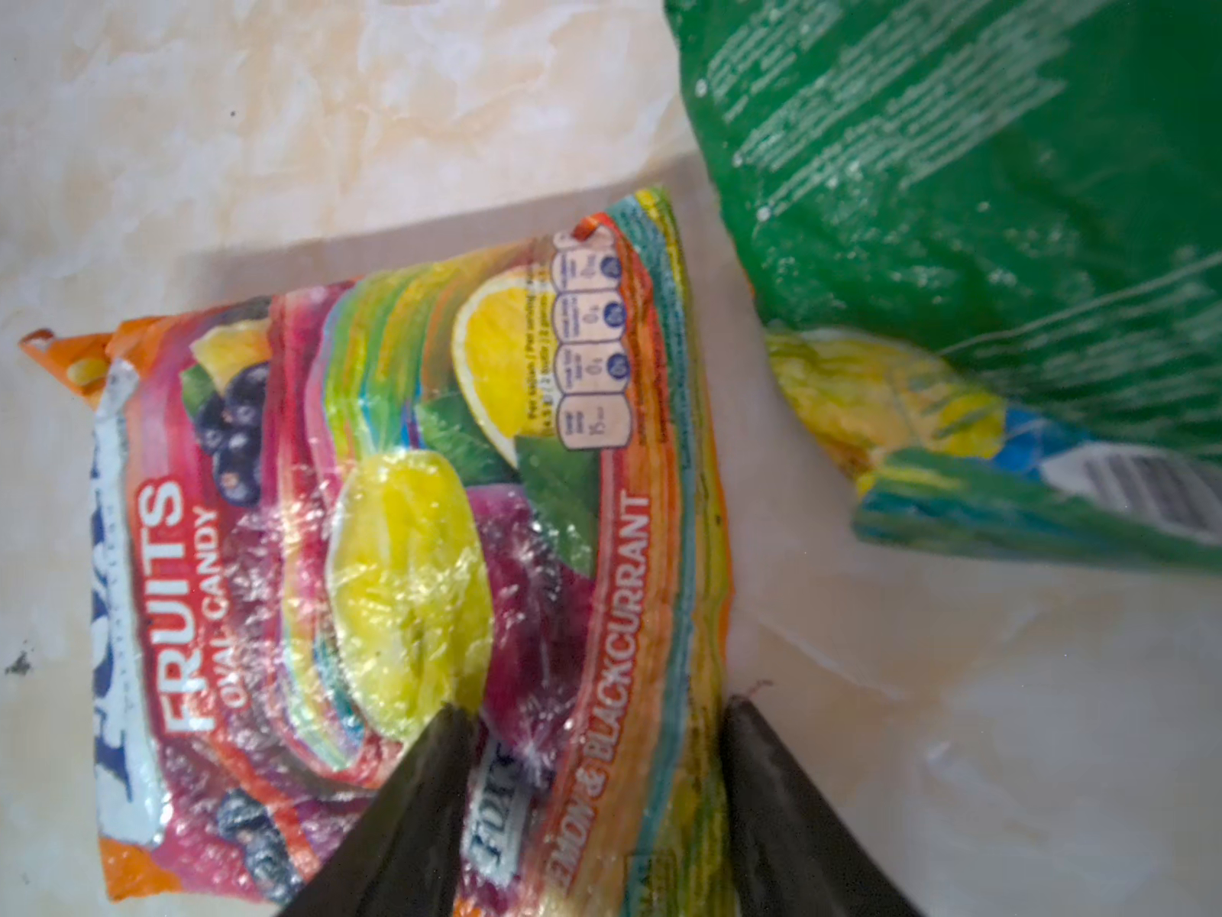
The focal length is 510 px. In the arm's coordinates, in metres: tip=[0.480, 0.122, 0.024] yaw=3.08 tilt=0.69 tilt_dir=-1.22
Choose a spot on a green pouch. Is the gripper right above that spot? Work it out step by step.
Green pouch: pixel (1029, 200)
Spot straight below the gripper: (596, 733)
Offset right in the picture ≈ 0.065 m
Offset up in the picture ≈ 0.073 m
Picture right, in the arm's axes = (cos(yaw), sin(yaw)) = (cos(3.08), sin(3.08)) = (-0.998, 0.062)
Picture up, in the arm's axes = (-sin(yaw), cos(yaw)) = (-0.062, -0.998)
Move = offset right × picture right + offset up × picture up = 0.065 × (-0.998, 0.062) + 0.073 × (-0.062, -0.998) = (-0.069, -0.069) m
Goal = tip + move = (0.480, 0.122) + (-0.069, -0.069) = (0.411, 0.053) m
Length of the move = √((-0.069)² + (-0.069)²) = 0.098 m
Lined up (within 0.02 m)? 0.098 ≥ 0.02, so no
